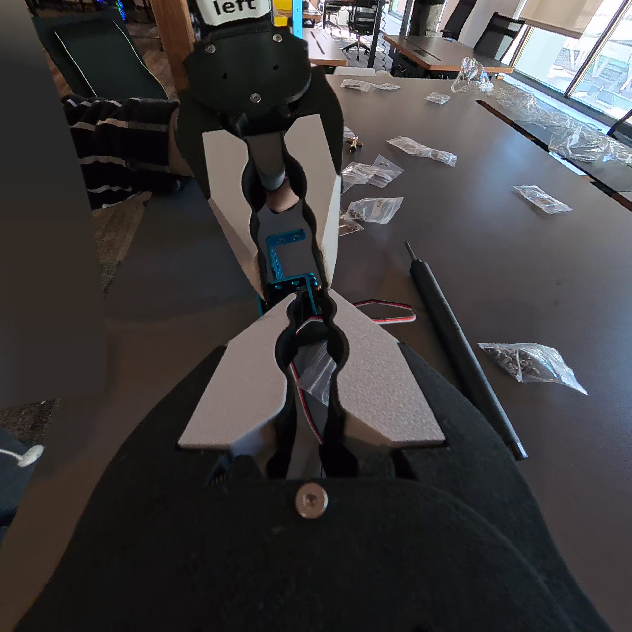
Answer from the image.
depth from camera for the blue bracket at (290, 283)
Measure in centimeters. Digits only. 15.4
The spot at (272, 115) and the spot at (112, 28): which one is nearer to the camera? spot at (272, 115)
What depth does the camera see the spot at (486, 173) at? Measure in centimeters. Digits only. 37.2
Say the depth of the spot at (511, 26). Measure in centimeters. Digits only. 229.9
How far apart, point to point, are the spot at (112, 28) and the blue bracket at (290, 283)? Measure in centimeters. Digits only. 211.8
